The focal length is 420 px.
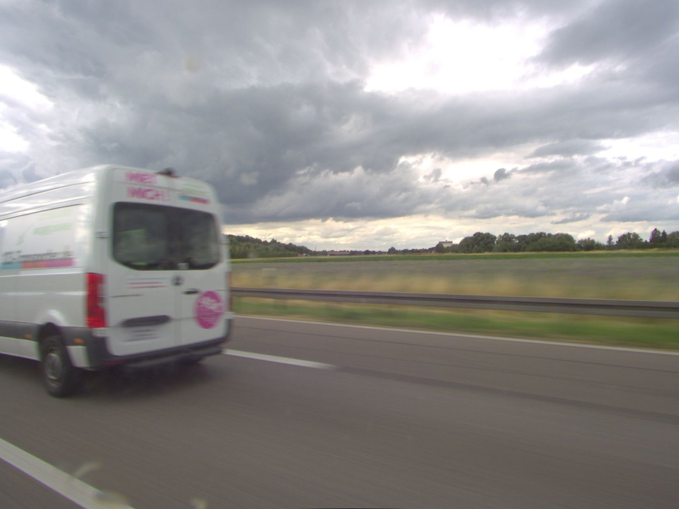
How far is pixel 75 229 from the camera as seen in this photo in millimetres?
4832

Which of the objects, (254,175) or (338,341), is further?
(338,341)

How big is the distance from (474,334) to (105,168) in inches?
286

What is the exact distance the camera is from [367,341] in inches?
319

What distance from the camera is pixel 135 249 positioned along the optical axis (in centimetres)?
412

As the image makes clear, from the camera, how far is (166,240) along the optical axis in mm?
4101

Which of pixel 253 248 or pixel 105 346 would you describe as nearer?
pixel 105 346

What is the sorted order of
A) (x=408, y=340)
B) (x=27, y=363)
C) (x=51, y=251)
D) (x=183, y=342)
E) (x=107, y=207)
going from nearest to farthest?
(x=183, y=342) → (x=107, y=207) → (x=51, y=251) → (x=27, y=363) → (x=408, y=340)

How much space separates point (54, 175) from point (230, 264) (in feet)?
8.72

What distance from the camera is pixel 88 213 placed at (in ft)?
15.4

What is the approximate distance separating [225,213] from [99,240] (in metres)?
1.33

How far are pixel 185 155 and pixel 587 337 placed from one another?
7772 millimetres

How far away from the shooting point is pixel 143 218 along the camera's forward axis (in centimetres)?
412

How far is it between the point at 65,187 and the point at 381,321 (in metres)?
7.09

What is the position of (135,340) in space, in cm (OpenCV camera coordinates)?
(-196, 80, 405)

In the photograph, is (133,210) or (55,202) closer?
(133,210)

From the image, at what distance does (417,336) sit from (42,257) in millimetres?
6460

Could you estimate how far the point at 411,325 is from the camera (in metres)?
9.78

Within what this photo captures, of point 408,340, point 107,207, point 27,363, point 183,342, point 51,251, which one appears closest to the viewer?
point 183,342

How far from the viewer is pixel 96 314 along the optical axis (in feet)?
14.3

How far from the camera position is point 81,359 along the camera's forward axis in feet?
15.0

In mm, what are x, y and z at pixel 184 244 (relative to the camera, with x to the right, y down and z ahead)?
(-2358, -137, 6442)

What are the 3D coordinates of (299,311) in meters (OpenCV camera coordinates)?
(-1.14, 1.57, 11.94)
